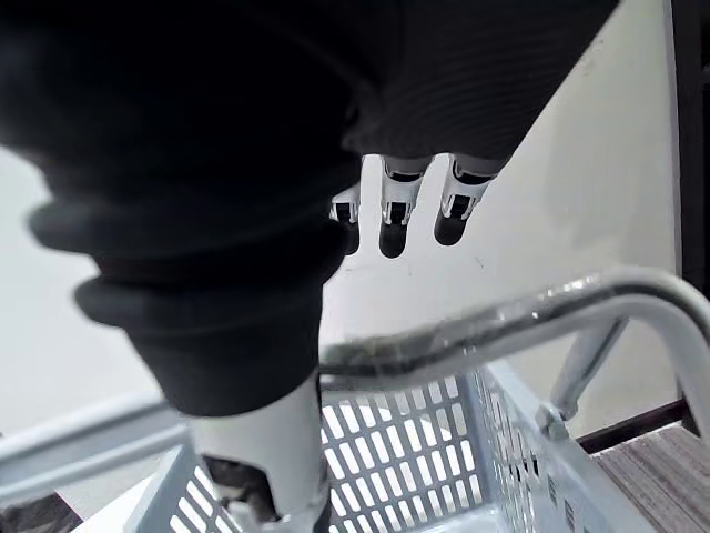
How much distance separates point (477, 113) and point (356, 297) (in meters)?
0.436

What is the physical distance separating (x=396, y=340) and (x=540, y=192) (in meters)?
0.467

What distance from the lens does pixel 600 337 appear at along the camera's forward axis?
0.141 meters

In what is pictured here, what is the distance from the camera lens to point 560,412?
17.5cm

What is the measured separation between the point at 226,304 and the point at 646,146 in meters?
0.623

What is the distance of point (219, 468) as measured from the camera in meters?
0.065

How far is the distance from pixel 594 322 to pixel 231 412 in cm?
12.0

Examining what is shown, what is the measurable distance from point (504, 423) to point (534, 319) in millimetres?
186

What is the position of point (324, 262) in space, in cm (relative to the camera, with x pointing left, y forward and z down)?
(0.4, 6.7, -0.4)

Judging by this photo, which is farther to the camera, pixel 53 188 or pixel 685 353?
pixel 685 353

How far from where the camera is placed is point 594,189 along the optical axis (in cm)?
48.2

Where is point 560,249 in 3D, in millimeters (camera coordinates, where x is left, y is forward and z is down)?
(-326, 510, -49)

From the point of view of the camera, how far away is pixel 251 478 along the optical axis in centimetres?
6.8

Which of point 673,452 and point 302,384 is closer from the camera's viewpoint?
point 302,384

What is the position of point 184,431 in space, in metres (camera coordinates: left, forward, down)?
(0.053, 0.109, 0.049)

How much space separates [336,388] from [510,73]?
0.326 ft

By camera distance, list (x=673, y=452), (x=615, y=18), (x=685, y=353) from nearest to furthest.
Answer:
(x=685, y=353) < (x=615, y=18) < (x=673, y=452)

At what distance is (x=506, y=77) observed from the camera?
63 mm

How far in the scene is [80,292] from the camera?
6.7 cm

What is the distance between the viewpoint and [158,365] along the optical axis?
7.3cm

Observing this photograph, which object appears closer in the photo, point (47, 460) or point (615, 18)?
point (47, 460)

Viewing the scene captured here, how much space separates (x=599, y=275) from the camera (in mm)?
119

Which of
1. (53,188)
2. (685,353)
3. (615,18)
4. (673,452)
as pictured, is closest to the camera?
(53,188)
